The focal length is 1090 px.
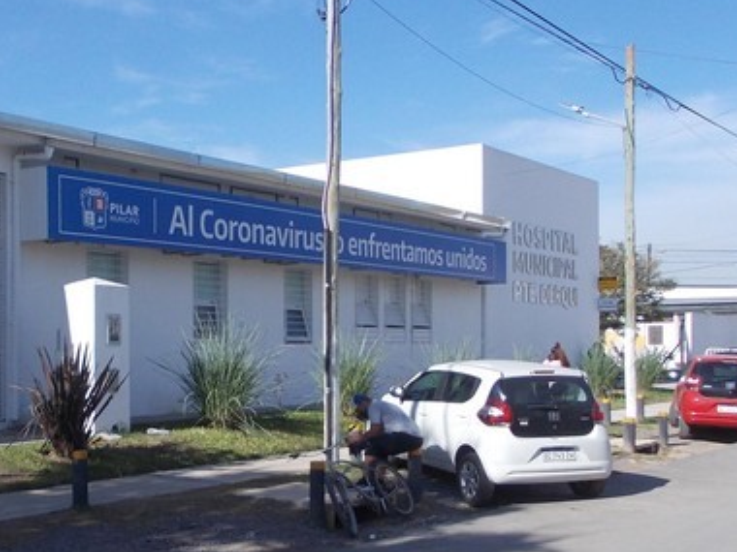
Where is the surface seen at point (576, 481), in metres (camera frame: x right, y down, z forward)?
(2.42, 2.40, 12.88)

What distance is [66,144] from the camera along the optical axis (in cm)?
1679

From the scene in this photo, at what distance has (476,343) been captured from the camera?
28.5m

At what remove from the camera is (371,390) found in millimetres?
21680

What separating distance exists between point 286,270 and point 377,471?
1135 centimetres

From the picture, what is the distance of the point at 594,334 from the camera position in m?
35.9

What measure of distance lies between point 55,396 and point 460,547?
19.4 feet

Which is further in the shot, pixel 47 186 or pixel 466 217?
pixel 466 217

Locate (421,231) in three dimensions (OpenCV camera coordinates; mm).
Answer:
(1192, -1002, 25154)

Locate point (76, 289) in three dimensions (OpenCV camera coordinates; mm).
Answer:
(-4308, 189, 15813)

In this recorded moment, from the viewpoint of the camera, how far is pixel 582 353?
33689mm

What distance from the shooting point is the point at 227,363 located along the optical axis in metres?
17.4

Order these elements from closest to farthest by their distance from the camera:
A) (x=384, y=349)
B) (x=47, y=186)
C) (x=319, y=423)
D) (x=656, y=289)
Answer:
(x=47, y=186) < (x=319, y=423) < (x=384, y=349) < (x=656, y=289)

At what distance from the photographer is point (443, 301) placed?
90.3 ft

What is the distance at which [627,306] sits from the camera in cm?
2347

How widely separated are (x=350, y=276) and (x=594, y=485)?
11.4 m

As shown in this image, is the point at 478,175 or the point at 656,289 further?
the point at 656,289

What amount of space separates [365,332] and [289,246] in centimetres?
414

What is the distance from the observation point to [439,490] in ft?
43.7

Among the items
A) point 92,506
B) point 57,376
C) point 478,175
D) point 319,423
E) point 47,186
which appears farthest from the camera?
point 478,175

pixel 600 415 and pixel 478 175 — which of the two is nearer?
pixel 600 415

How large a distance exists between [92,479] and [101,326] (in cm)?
332

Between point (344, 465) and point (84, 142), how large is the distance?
24.4 ft
